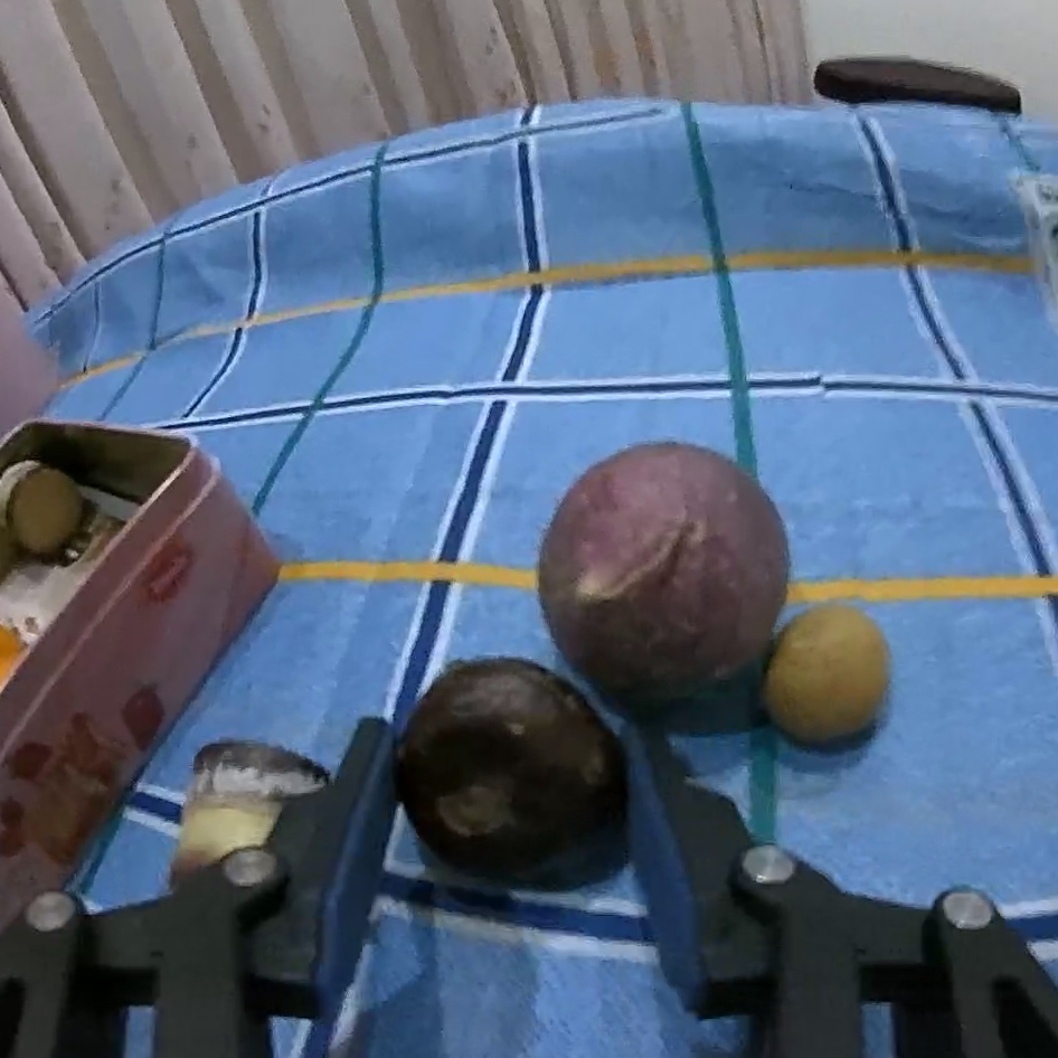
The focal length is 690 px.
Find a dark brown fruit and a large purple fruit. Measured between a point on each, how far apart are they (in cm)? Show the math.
Dark brown fruit: at (512, 768), depth: about 10.6 cm
Large purple fruit: at (662, 572), depth: about 10.9 cm
Gap across the image: about 4.0 cm
Depth gap = 10.9 - 10.6 = 0.3 cm
Total distance = sqrt(gap across the image^2 + depth gap^2) = sqrt(4.0^2 + 0.3^2) = 4.0 cm
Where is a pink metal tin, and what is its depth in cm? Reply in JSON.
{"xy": [76, 727], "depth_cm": 14.1}
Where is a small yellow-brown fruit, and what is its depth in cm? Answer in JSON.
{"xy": [824, 673], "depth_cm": 11.3}
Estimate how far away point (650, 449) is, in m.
0.122
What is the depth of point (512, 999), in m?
0.104
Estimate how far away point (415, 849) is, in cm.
12.8
